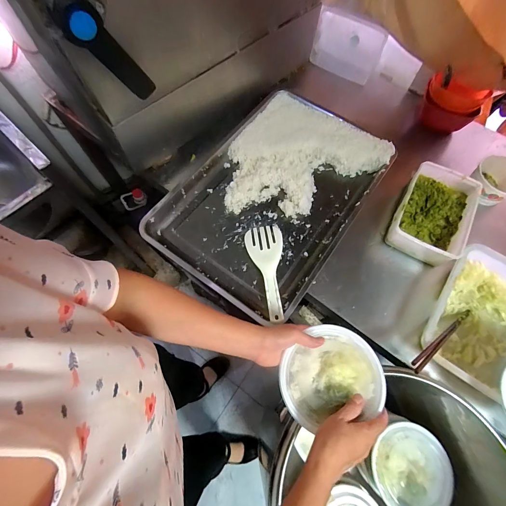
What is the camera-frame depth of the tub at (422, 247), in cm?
64.9
